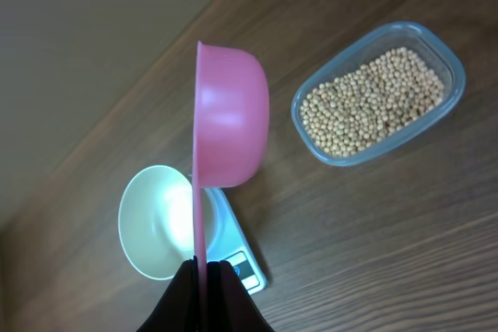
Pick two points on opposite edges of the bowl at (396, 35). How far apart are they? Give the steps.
True span ≈ 12.3 cm
Edges: (347, 48), (407, 141)
Apparent span = √((407 - 347)² + (141 - 48)²) = 111 px
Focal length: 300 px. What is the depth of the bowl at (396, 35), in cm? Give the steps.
Depth = focal length · true span / apparent span = 300 · 12.3 / 111 = 33.2 cm
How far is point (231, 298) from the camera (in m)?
0.067
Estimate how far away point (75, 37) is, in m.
0.510
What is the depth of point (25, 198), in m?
0.887
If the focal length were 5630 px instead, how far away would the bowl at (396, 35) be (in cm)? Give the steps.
Depth = focal length · true span / apparent span = 5630 · 12.3 / 111 = 623.9 cm
